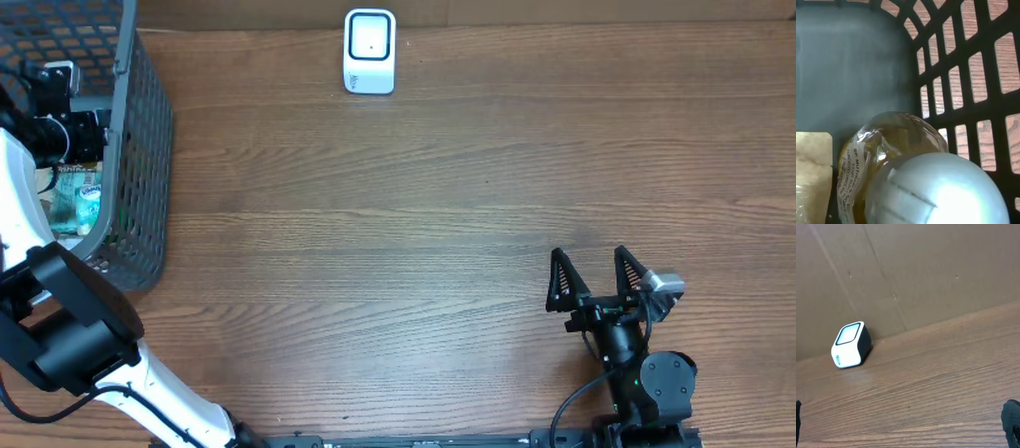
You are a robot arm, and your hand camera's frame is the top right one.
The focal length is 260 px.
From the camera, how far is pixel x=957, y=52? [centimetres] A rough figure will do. That's 16cm.
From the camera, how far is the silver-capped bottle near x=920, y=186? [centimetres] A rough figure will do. That's 6cm.
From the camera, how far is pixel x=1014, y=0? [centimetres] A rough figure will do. That's 12cm.
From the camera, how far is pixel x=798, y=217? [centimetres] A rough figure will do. That's 17cm.
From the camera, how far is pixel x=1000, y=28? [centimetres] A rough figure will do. That's 13cm.
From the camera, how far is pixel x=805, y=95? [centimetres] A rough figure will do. That's 21cm.
